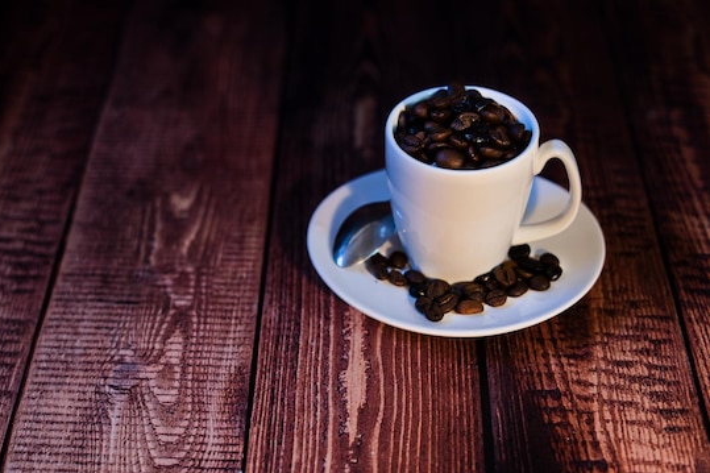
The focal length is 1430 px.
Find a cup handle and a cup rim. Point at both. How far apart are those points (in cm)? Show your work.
Cup handle: at (571, 203), depth ≈ 58.2 cm
Cup rim: at (486, 94), depth ≈ 57.8 cm
Gap in the image plane ≈ 5.6 cm
Depth gap = 58.2 - 57.8 = 0.4 cm
Distance = sqrt(gap in the image plane^2 + depth gap^2) = sqrt(5.6^2 + 0.4^2) = 5.6 cm
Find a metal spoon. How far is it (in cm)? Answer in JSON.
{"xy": [362, 233], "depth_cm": 60.3}
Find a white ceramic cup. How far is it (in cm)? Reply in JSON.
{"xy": [472, 200], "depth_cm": 55.3}
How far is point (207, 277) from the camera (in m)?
0.62
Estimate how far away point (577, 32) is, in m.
0.77
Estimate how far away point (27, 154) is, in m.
0.70
